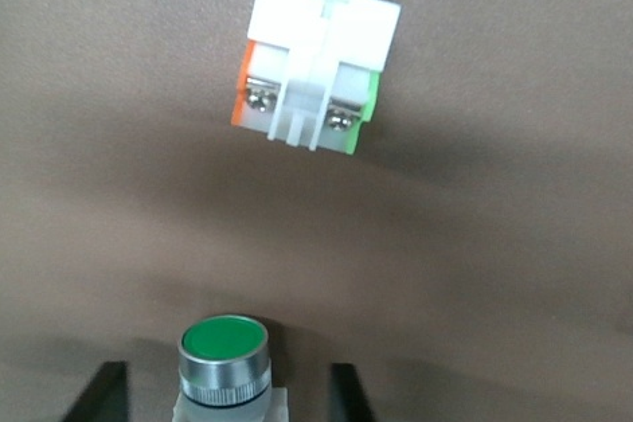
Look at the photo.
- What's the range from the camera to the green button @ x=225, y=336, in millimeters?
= 152
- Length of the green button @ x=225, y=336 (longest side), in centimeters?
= 2.4
